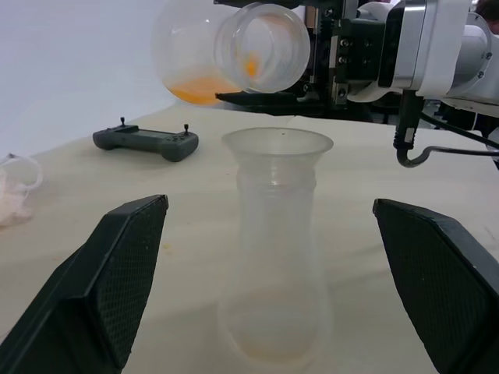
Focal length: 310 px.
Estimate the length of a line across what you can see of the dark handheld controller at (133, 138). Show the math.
Real size ≈ 21.2 cm
Edges: (94, 134), (197, 145)
Size in pixels = √((197 − 94)² + (145 − 134)²) = 104 px
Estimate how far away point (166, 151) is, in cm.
55.1
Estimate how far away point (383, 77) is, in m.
0.187
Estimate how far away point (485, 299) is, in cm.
5.7
